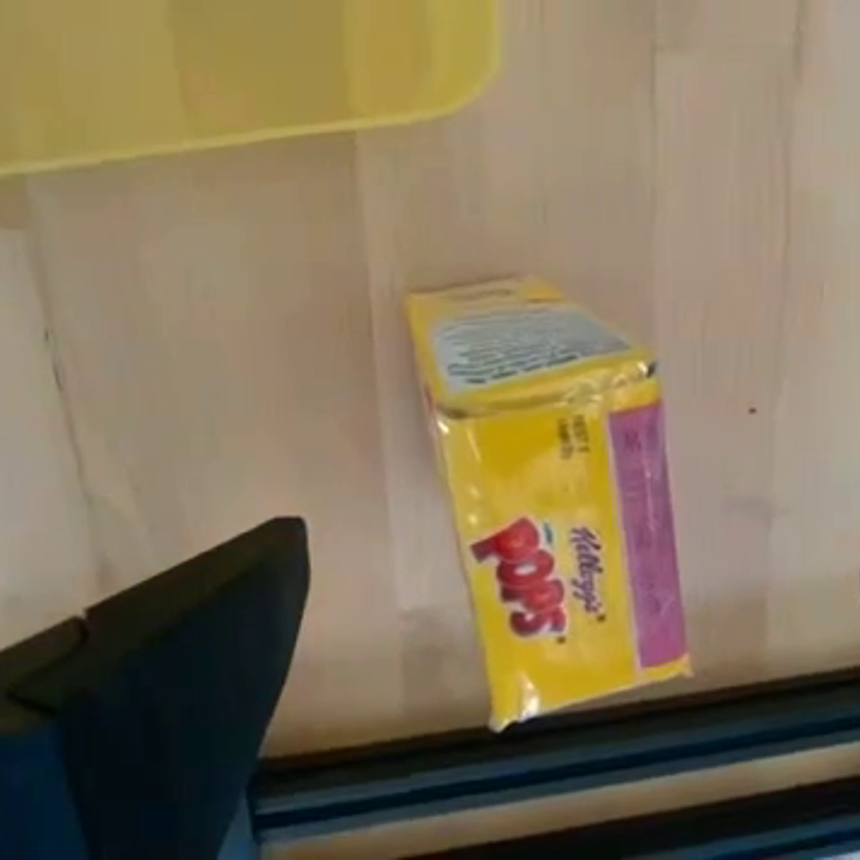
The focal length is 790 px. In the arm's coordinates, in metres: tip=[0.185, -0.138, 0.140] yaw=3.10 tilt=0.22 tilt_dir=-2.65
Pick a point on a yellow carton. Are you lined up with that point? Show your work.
Yellow carton: pixel (538, 379)
Where the gripper would land: (546, 482)
Error right in the image ≈ 0.000 m
Error up in the image ≈ 0.017 m
Image right, in the arm's axes = (cos(yaw), sin(yaw)) = (cos(3.10), sin(3.10)) = (-0.999, 0.042)
Image up, in the arm's axes = (-sin(yaw), cos(yaw)) = (-0.042, -0.999)
Move = error right × image right + error up × image up = 0.000 × (-0.999, 0.042) + 0.017 × (-0.042, -0.999) = (-0.001, -0.017) m
Target = tip + move = (0.185, -0.138) + (-0.001, -0.017) = (0.184, -0.155) m
Length of the move = √((-0.001)² + (-0.017)²) = 0.017 m
Lined up (within 0.02 m)? 0.017 < 0.02, so yes
